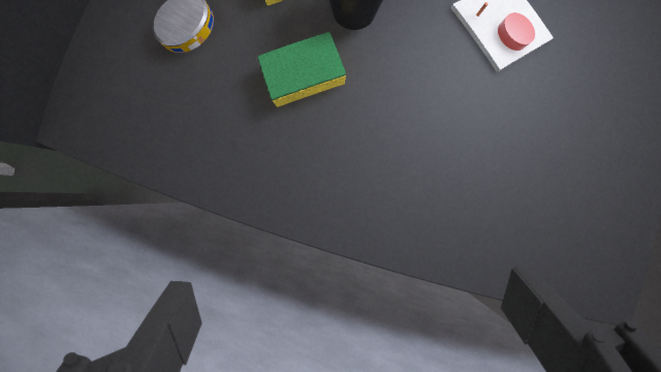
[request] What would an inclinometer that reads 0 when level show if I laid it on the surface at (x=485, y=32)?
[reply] 0°
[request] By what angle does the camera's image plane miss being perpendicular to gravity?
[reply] 2°
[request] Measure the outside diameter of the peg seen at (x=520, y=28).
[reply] 5cm
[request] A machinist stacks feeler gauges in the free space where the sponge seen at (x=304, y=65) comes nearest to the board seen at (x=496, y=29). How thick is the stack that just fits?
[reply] 18cm
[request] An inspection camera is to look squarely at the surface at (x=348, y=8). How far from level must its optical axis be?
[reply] 7°
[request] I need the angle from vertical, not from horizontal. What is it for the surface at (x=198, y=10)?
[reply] 87°
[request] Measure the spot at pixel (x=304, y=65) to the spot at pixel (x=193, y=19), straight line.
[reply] 17cm
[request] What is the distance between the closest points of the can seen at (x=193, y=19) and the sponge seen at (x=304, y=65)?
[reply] 10cm
